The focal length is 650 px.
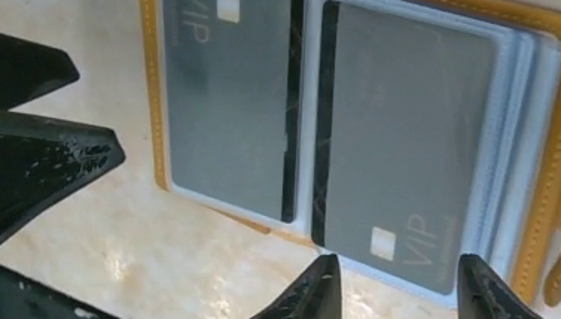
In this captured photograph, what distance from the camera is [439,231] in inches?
7.65

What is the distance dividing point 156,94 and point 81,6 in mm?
50

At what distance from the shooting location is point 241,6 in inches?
8.42

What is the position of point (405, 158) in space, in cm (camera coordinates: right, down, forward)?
(3.8, 0.0, 19.2)

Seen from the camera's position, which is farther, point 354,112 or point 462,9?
point 354,112

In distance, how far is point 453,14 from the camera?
170mm

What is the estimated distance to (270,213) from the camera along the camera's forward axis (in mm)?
241

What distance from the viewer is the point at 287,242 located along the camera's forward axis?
253mm

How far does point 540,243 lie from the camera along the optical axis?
18.5 cm

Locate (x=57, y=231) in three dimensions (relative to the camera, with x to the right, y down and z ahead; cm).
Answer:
(-10.8, 3.6, 34.9)

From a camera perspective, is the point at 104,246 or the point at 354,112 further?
the point at 104,246

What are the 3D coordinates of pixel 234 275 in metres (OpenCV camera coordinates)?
(-0.018, 0.049, 0.282)

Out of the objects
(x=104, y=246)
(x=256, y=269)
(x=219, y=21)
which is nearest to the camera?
(x=219, y=21)

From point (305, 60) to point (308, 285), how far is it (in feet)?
0.335

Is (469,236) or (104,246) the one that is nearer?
(469,236)

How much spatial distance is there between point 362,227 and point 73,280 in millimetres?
201

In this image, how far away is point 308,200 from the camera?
22.5 cm

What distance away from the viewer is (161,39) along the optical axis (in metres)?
0.239

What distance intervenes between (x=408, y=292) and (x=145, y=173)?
0.127 meters

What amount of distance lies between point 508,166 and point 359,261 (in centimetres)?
6.5

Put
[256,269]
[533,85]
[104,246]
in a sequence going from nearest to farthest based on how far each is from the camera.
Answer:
[533,85] → [256,269] → [104,246]

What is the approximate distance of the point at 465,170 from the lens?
18.2 cm

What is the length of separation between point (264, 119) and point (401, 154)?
54 mm
